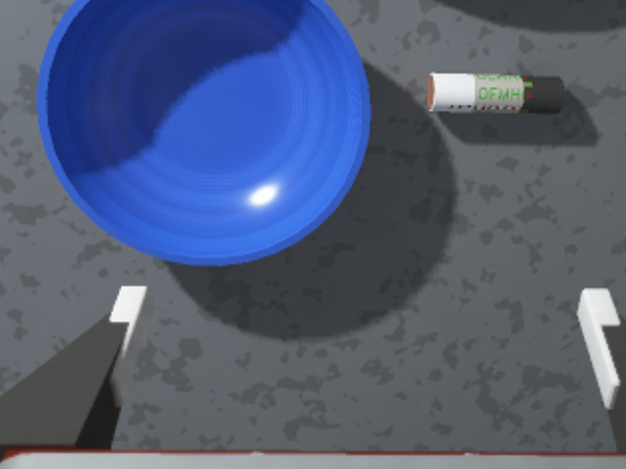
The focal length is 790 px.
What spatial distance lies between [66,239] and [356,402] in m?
0.141

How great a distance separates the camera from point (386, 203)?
316mm

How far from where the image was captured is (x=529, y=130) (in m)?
0.308

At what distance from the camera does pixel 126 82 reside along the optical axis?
0.940ft

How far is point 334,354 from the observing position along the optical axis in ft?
1.124

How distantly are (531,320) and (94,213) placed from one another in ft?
0.615

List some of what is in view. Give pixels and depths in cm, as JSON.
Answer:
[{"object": "battery", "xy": [495, 94], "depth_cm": 28.6}, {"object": "bowl", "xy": [203, 106], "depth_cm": 29.3}]

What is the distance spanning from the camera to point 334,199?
283 millimetres

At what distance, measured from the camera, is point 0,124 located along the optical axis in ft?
0.969

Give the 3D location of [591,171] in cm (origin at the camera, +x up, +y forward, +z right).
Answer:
(2.6, 31.6, 11.4)

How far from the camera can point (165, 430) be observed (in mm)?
352

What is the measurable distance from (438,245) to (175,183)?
0.356 feet

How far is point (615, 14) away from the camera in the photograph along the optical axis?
0.955 feet

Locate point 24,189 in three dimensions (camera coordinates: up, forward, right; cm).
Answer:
(1.7, 30.6, -10.8)
